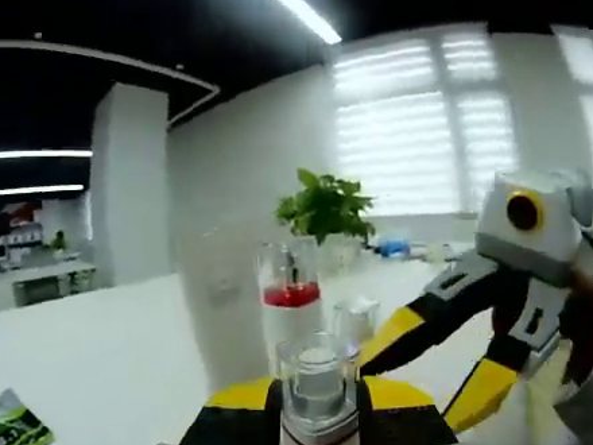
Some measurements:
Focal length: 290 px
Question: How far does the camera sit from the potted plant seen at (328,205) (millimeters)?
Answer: 971 mm.

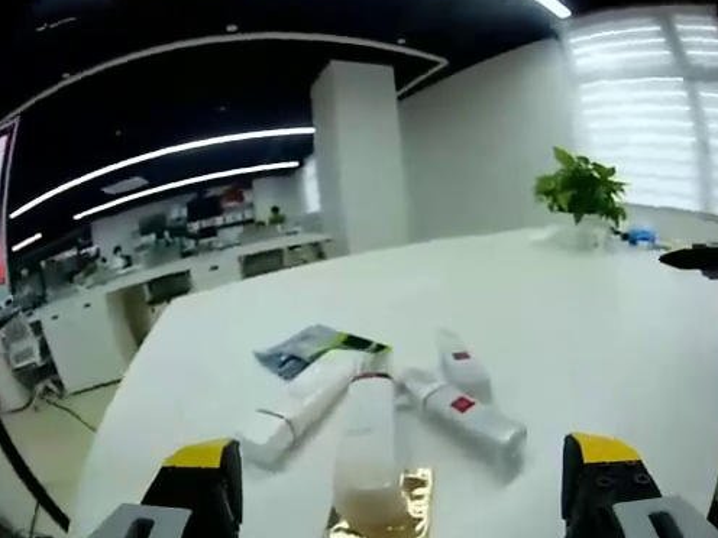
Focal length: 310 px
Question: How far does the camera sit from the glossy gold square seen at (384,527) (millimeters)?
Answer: 133 mm.

